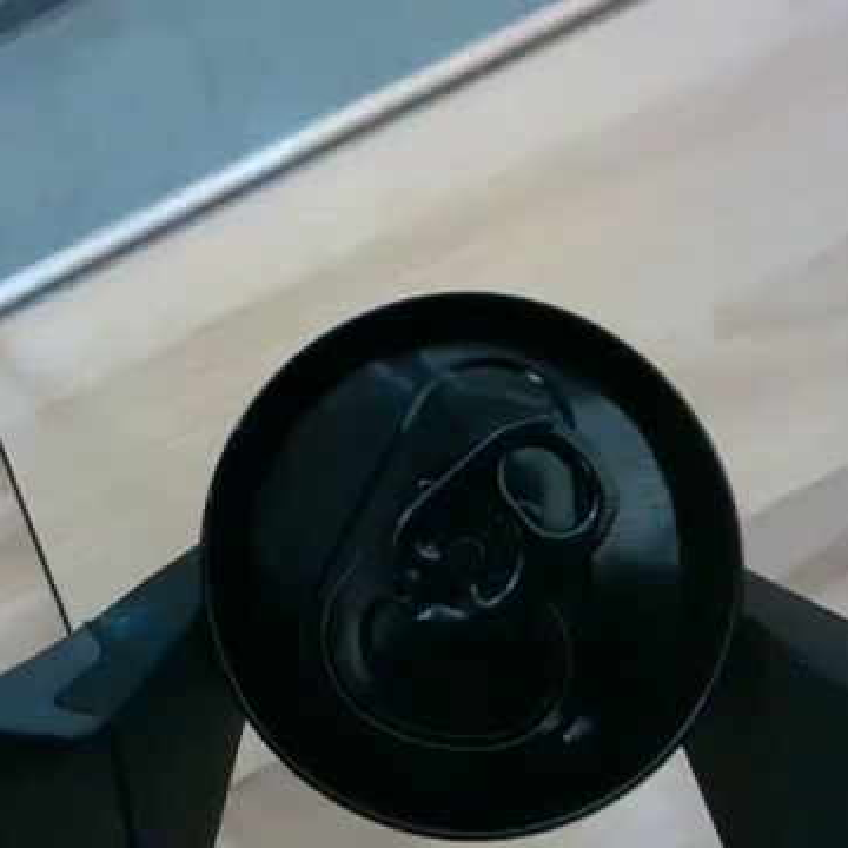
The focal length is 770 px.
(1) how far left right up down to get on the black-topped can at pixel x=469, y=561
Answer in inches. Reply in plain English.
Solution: Centering the claw on the black-topped can at pixel x=469, y=561 means moving it 0.0 inches right and 0.4 inches up.
